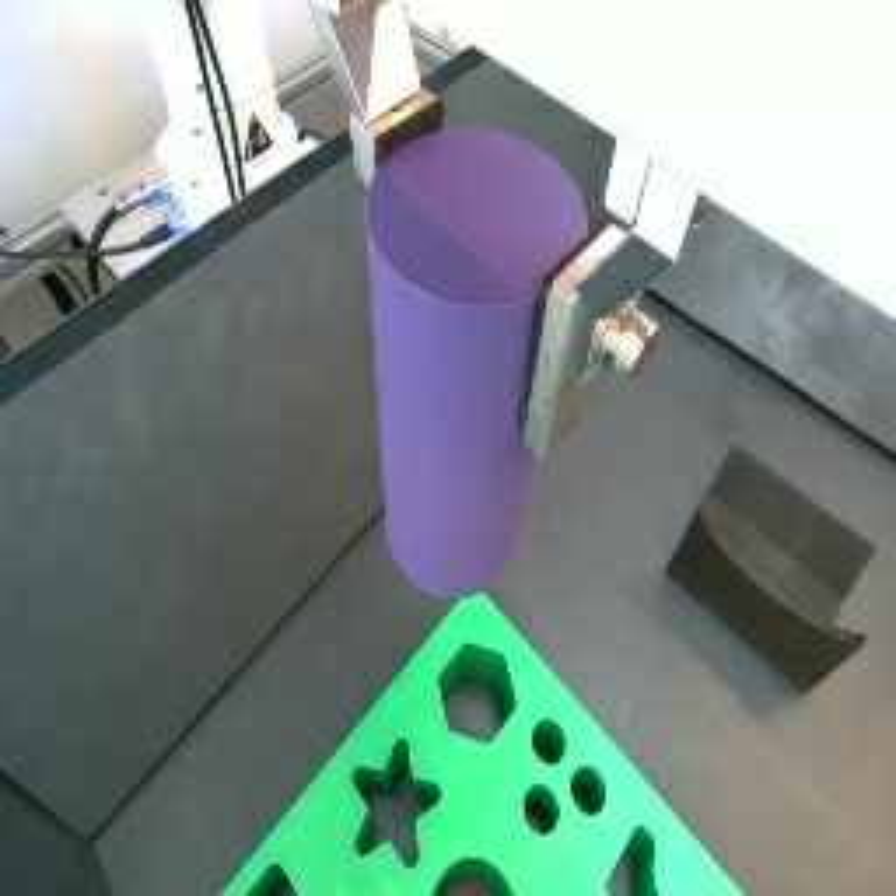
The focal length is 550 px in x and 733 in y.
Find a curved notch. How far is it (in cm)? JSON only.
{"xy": [782, 561], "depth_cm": 46.1}
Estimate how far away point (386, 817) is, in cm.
37.7
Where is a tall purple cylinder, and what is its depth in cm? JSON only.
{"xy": [467, 369], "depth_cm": 12.4}
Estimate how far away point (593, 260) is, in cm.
11.2
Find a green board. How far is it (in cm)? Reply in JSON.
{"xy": [474, 789], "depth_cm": 34.2}
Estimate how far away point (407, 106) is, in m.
0.142
